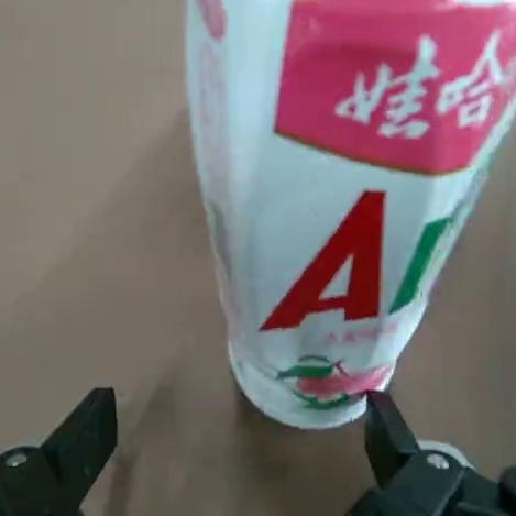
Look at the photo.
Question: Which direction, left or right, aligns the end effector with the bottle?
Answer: Looks like right.

